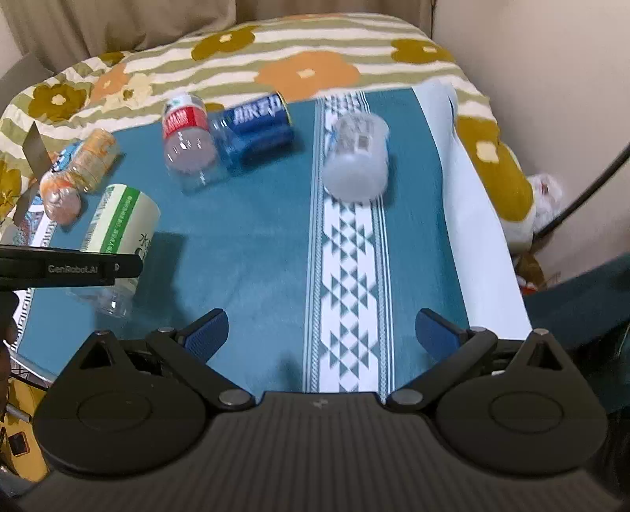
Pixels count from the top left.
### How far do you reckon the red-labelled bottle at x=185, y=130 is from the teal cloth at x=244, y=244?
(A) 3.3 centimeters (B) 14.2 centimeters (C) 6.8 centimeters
B

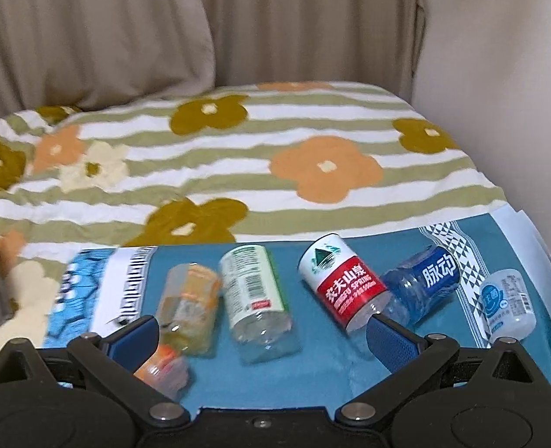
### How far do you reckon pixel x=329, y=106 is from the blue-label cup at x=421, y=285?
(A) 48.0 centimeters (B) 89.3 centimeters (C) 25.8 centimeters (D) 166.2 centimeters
B

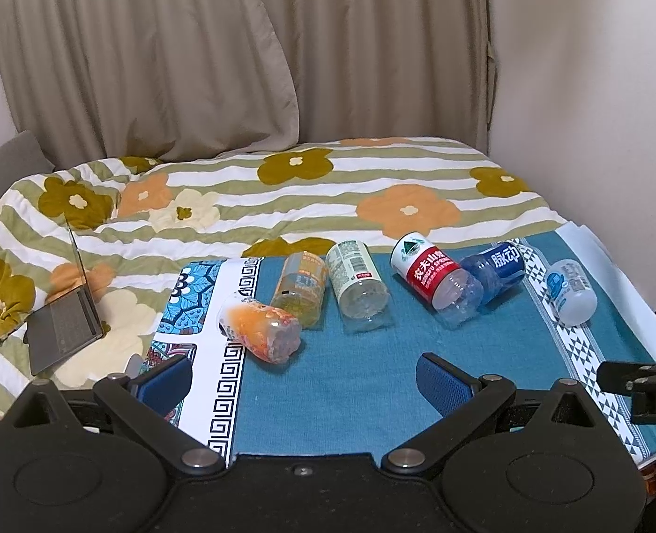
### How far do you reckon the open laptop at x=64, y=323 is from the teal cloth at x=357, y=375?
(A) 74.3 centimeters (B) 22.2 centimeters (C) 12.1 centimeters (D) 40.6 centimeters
A

